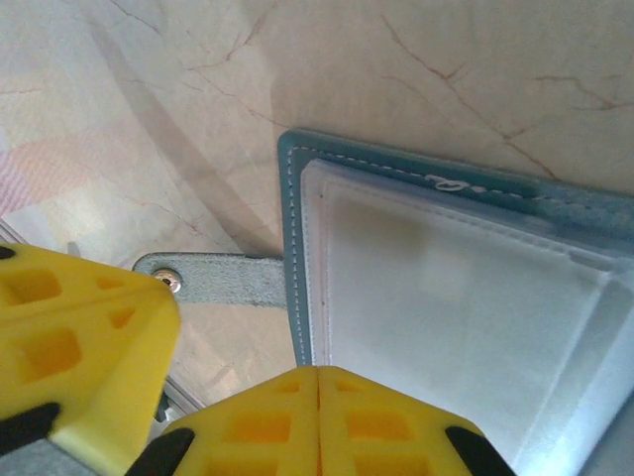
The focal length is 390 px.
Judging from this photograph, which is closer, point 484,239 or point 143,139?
point 484,239

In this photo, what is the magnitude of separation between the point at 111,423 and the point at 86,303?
2.5cm

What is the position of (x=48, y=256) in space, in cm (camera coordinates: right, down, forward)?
(-6.2, 0.4, 9.1)

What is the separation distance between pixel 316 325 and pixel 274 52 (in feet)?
0.24

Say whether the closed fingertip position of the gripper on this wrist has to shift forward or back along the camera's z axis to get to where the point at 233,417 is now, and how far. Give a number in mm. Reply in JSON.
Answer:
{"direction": "back", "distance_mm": 25}

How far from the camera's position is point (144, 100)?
13.0 centimetres

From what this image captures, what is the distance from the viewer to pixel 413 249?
0.252ft

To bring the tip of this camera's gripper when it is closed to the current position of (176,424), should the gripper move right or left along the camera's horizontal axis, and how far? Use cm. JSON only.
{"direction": "left", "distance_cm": 2.4}

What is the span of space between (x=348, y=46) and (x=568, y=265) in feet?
0.18

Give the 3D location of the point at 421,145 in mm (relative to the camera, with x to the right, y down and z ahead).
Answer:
(21, -18, 76)

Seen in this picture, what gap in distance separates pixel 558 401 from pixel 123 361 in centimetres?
8.3

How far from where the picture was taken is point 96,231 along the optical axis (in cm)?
22.3

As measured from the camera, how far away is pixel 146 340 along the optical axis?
84 mm

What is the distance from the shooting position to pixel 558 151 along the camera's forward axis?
62 mm

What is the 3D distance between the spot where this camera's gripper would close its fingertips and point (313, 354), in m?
0.03

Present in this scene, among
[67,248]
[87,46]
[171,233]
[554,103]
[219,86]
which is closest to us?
[554,103]

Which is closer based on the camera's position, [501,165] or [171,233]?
[501,165]

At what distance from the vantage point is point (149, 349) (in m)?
0.09

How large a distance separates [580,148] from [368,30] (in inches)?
1.64

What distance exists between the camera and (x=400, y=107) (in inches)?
2.97

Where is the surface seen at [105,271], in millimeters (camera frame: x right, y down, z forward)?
(-50, 8, 93)

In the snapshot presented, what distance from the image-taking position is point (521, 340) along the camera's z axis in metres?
0.07

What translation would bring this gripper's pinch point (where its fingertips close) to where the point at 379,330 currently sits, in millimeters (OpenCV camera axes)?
(15, -13, 1)

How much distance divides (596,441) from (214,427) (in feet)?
0.23

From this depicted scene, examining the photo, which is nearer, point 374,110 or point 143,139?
point 374,110

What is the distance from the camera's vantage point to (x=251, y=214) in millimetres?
122

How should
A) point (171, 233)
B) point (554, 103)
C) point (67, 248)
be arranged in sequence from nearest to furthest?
point (554, 103)
point (171, 233)
point (67, 248)
